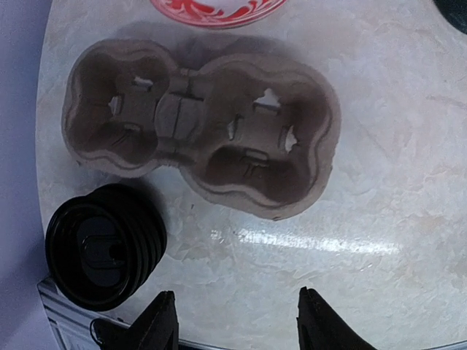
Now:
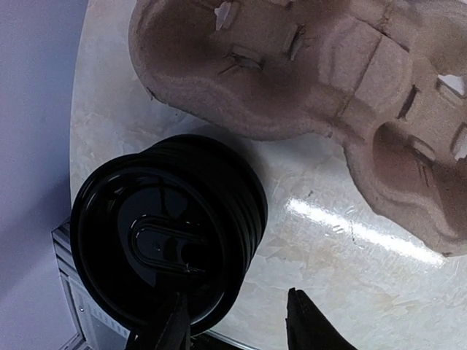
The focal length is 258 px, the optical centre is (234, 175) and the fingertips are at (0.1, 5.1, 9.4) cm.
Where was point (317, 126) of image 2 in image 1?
[162, 160]
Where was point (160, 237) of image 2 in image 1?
[97, 246]
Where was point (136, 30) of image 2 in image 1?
[64, 128]
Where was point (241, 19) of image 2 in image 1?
[125, 105]
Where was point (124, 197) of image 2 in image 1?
[76, 228]
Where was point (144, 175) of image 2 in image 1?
[81, 210]
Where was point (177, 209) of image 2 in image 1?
[102, 227]
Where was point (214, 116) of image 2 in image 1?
[111, 169]
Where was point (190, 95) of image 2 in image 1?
[97, 160]
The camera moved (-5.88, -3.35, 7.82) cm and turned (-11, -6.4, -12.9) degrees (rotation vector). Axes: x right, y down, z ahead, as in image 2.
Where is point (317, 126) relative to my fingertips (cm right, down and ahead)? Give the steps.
Same point in image 1: (162, 160)
Lens distortion: small
Without the rotation = (162, 160) rotated by (11, 6.4, 12.9) degrees = (201, 98)
Disparity in x = 201 - 317 = -116 px
Pixels from centre = 201 - 234 = -33 px
Depth = (focal length * move right - pixels from centre * move ahead) / disparity = (258 * (-5.88) - (-33) * 7.82) / (-116) = (-1517.04 - (-258.06)) / (-116) = -1258.98 / (-116) = 10.9 cm
Right of the camera: about 3.7 cm
Down from the camera: about -2.2 cm
Offset = (right, down, depth) - fingertips = (3.7, -2.2, 10.9) - (0.1, 5.1, 9.4) = (3.6, -7.3, 1.5) cm
Between the fingers? no
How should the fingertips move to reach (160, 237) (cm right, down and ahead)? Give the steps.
Same point in image 1: (97, 246)
Lens distortion: too large to triangulate
Depth by eye: about 11.9 cm
Right of the camera: about -3.5 cm
Down from the camera: about 3.0 cm
Offset = (right, down, depth) - fingertips = (-3.5, 3.0, 11.9) - (0.1, 5.1, 9.4) = (-3.6, -2.1, 2.5) cm
Between the fingers? no
